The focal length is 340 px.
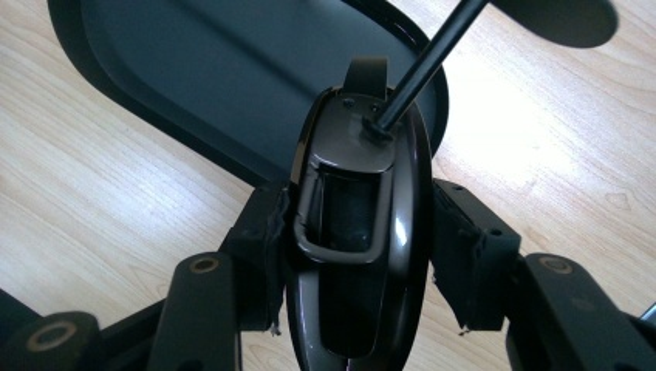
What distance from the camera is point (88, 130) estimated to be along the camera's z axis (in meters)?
0.278

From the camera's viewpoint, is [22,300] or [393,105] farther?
[22,300]

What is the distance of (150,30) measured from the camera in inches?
10.18

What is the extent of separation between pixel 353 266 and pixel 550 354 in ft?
0.141

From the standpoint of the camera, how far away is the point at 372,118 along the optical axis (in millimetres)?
89

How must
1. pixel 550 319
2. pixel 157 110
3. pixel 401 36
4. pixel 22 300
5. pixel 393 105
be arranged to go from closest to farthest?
pixel 550 319 → pixel 393 105 → pixel 401 36 → pixel 157 110 → pixel 22 300

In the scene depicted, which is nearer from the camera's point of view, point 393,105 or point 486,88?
point 393,105

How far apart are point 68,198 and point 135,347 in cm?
30.1

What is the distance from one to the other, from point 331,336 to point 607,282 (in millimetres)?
283

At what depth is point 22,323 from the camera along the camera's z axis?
1.059ft

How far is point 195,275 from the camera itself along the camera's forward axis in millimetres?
64

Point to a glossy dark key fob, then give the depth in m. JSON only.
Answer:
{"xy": [351, 232], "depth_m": 0.085}

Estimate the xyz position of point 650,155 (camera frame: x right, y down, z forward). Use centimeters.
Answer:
(23.5, -2.2, 24.3)

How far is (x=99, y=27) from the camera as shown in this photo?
26.2 cm

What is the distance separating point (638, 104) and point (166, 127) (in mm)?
353

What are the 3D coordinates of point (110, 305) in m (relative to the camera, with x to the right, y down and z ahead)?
(-0.201, 0.111, 0.309)

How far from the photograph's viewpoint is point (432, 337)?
0.286m

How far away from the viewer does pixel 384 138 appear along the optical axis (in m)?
0.087
